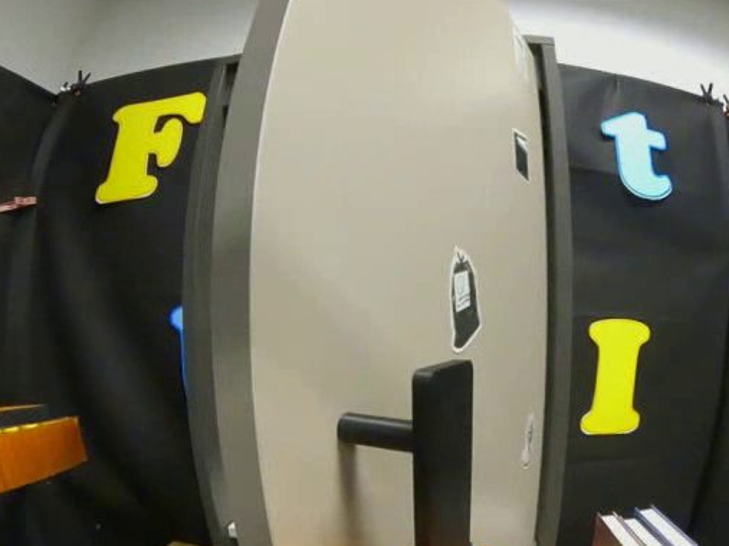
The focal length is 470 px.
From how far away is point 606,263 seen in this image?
881mm

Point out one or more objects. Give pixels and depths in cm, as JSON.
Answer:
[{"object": "tall grey cabinet door", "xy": [383, 249], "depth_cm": 14.7}]

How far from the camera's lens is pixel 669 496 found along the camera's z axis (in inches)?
31.11

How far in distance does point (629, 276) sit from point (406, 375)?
907 mm

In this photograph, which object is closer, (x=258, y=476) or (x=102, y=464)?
(x=258, y=476)

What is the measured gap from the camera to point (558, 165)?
0.370 m

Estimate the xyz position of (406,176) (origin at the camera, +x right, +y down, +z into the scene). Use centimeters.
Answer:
(1.4, -4.0, 16.2)

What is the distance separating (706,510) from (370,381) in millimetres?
1168

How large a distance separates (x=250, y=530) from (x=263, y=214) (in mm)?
86

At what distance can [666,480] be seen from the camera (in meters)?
0.799

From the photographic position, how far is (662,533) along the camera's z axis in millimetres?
415

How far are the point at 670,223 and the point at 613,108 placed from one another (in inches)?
13.69

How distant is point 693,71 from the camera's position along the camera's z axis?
3.229 ft

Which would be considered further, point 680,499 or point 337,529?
point 680,499

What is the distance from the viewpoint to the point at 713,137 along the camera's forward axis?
90.9 centimetres

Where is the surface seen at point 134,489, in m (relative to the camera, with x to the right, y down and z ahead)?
(-0.552, 0.517, 0.854)

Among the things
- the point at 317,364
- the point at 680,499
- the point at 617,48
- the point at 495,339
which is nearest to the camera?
the point at 317,364

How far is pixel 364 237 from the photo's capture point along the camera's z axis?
0.459 feet
